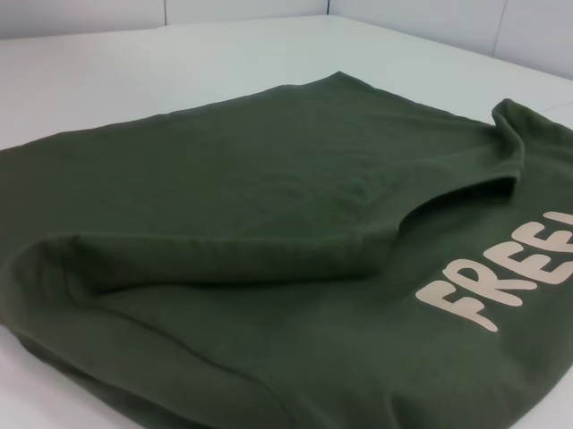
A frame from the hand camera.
[request] So which is further, the spot at pixel <444, 196> or the folded shirt at <269, 269>?
[reply] the spot at pixel <444, 196>
[request] So which is further, the spot at pixel <120, 413> or the spot at pixel <277, 67>?
[reply] the spot at pixel <277, 67>
[request] So which is further, the spot at pixel <248, 387> or the spot at pixel <445, 261>?
[reply] the spot at pixel <445, 261>
